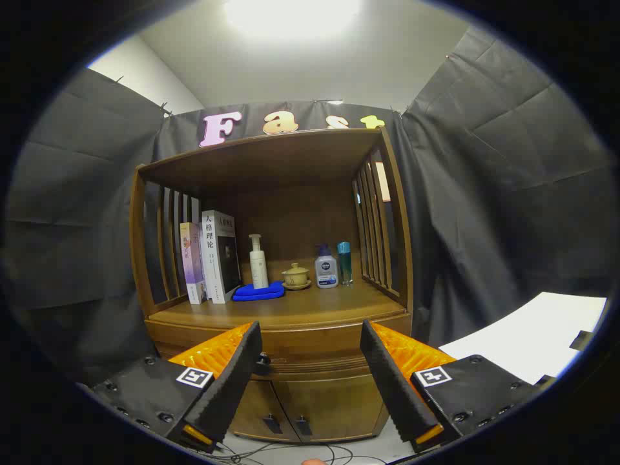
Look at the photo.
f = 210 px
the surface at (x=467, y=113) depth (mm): 691
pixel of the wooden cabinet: (x=277, y=335)
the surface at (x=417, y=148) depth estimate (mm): 1215
